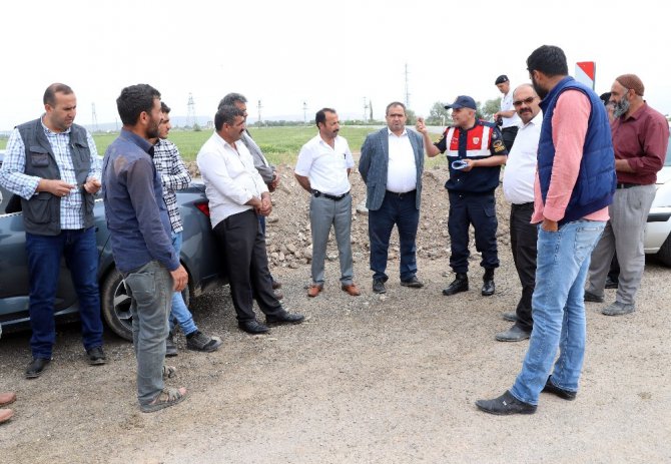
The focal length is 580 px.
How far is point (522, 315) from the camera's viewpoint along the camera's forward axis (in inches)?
192

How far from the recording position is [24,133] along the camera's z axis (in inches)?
168

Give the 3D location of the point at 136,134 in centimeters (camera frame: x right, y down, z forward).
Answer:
(-120, -59, 350)

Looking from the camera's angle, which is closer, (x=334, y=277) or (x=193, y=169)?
(x=334, y=277)

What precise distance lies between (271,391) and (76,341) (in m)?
2.13

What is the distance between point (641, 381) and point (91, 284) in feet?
13.3

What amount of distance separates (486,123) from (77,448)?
4.60 meters

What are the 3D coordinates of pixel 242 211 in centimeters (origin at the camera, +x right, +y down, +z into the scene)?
(-80, -17, 502)

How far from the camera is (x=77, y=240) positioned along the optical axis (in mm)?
4383

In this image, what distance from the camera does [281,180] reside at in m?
9.49

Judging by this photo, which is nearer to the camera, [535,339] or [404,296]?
[535,339]

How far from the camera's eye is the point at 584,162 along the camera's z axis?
324 cm

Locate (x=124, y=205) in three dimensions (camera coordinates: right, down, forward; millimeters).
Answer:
(-1257, -155, 3451)

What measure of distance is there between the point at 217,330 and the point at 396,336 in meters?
1.62

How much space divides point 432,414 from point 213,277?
2487 mm

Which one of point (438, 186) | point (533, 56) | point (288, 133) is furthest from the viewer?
point (288, 133)

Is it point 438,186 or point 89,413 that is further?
point 438,186

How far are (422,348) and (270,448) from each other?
1.80 m

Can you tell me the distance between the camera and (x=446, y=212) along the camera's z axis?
890 centimetres

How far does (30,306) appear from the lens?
4.33 m

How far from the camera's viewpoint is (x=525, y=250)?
493 centimetres

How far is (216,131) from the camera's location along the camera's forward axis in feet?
16.4

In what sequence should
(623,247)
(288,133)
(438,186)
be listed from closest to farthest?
(623,247)
(438,186)
(288,133)
